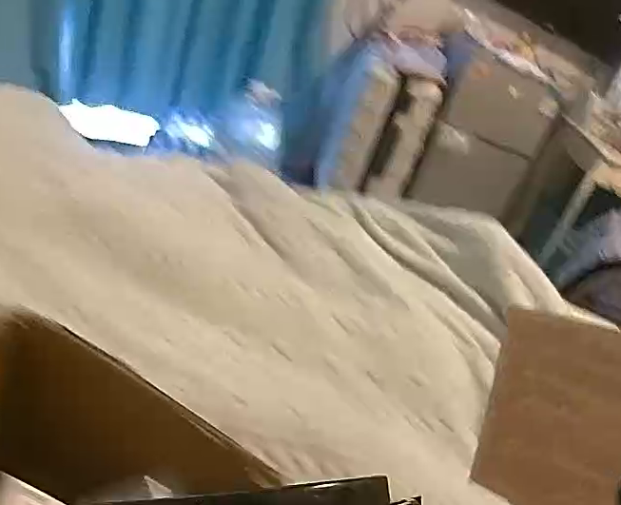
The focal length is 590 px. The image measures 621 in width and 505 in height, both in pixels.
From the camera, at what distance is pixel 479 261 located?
0.78 meters

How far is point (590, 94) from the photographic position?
2.19m

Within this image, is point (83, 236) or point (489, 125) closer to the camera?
point (83, 236)

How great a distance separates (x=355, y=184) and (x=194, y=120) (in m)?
0.64

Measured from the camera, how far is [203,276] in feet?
2.05

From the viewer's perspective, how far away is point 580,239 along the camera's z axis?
6.528 feet

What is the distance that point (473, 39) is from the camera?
201.9cm

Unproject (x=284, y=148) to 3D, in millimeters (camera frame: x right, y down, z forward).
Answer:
(-98, -431, 2406)

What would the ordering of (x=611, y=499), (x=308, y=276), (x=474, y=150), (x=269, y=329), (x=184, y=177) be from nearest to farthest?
(x=611, y=499) < (x=269, y=329) < (x=308, y=276) < (x=184, y=177) < (x=474, y=150)

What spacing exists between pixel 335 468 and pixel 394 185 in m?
1.72

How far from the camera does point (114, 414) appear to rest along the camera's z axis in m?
0.33

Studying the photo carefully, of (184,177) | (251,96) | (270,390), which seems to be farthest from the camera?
(251,96)

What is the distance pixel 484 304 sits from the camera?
73.6cm

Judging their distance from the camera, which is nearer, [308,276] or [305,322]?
[305,322]

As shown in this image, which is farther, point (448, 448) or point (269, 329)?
point (269, 329)

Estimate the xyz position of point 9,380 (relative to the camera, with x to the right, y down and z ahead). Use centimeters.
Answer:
(-20.0, 7.8, 34.6)

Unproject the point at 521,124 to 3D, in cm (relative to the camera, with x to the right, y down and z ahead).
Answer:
(77.4, -50.3, 204.4)

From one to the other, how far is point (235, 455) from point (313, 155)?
2161mm

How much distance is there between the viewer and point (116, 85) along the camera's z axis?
2307 mm

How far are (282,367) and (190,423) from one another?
0.862 feet

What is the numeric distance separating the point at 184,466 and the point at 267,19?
6.910 feet

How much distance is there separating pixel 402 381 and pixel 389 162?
153.2 cm

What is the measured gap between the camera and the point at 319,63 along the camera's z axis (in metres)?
2.23
